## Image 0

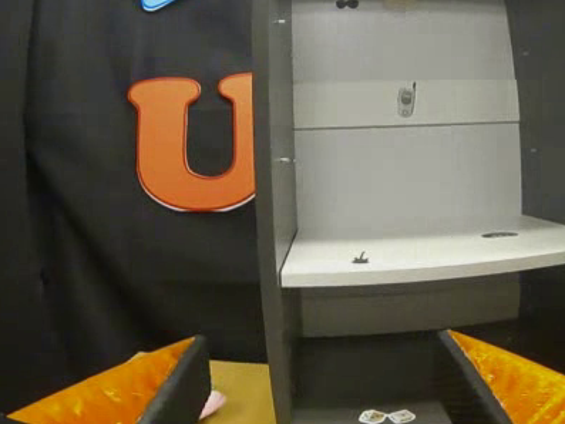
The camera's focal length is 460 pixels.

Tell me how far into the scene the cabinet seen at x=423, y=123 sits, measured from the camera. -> 619 millimeters
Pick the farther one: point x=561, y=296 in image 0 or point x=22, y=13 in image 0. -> Point x=22, y=13 in image 0
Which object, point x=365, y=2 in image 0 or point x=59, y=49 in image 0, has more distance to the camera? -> Point x=59, y=49 in image 0
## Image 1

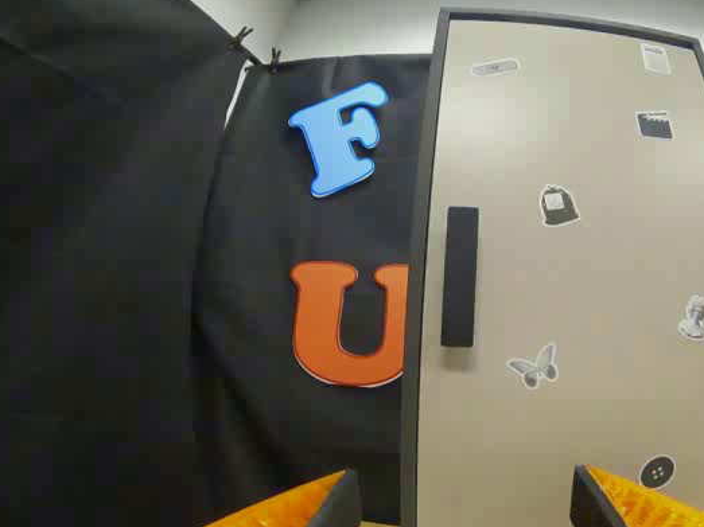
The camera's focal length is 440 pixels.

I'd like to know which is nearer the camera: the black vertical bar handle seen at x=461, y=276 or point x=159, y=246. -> The black vertical bar handle seen at x=461, y=276
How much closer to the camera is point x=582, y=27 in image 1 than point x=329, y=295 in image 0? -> 217 millimeters
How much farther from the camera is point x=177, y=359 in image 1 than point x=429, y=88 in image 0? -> 296 millimeters
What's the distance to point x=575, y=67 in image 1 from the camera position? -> 427 millimeters
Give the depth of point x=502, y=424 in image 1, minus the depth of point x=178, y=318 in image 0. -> -541 millimeters
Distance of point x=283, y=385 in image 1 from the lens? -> 903 millimeters
